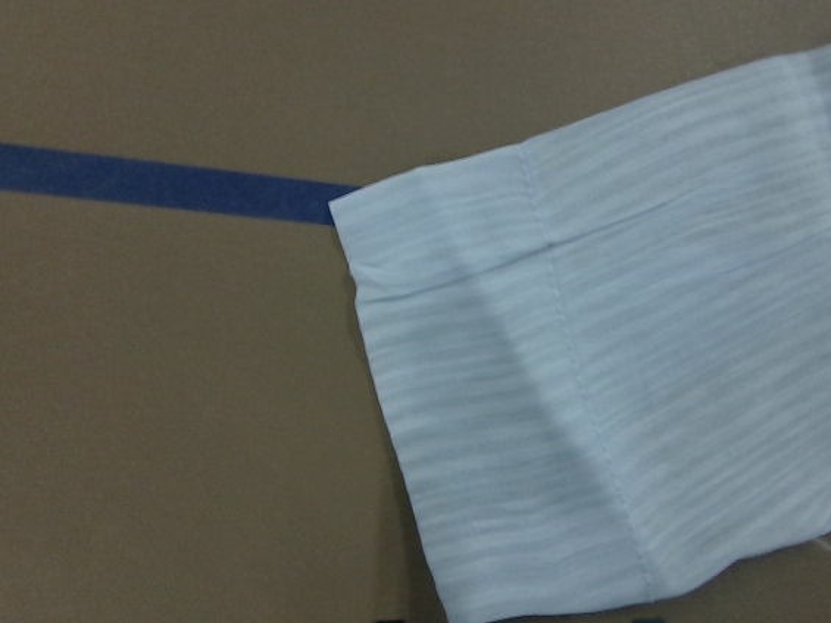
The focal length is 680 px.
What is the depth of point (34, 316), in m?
0.144
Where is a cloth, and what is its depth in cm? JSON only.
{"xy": [652, 319], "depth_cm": 17.1}
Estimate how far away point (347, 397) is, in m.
0.157
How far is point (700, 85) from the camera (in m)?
0.179
